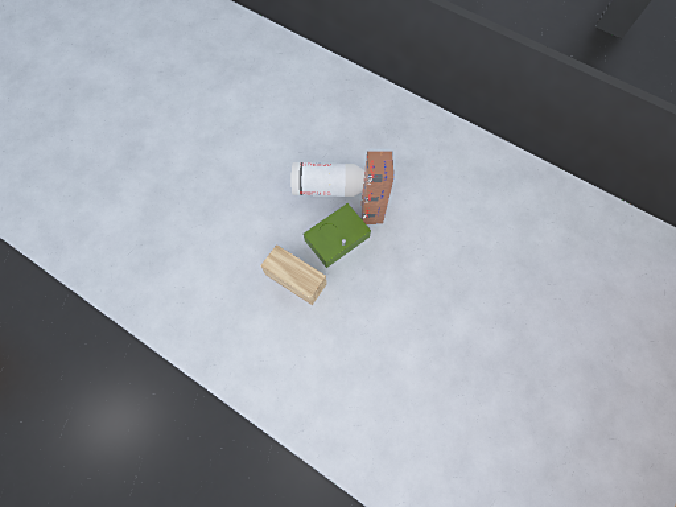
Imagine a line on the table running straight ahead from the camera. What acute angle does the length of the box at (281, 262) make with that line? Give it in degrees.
About 57 degrees

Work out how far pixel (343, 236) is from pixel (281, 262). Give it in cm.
About 12.7 cm

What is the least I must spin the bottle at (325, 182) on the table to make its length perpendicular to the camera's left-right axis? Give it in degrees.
About 88 degrees

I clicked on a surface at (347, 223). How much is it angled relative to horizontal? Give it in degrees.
About 0 degrees

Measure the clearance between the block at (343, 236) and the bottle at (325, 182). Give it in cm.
About 1.9 cm

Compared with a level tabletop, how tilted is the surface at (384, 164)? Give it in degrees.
About 0 degrees

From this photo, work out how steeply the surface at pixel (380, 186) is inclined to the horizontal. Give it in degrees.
About 90 degrees

